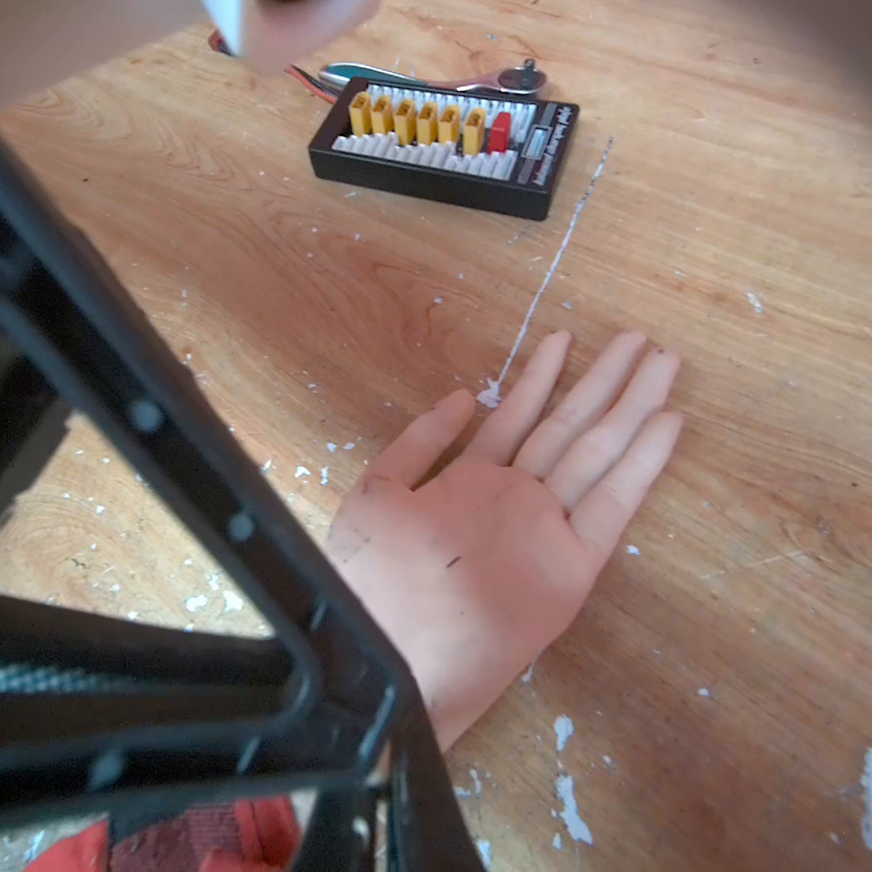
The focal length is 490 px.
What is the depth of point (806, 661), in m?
0.165
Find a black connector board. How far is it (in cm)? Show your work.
Position in the image: (430, 152)
Edge pixels: (325, 118), (562, 163)
Size in pixels = sqrt((562 - 325)^2 + (163 - 118)^2) = 241 px
True size ≈ 14.1 cm
Distance = focal length * true size / size in pixels = 490 * 14.1 / 241 = 28.7 cm
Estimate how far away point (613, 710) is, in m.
0.167
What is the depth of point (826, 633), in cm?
16.8
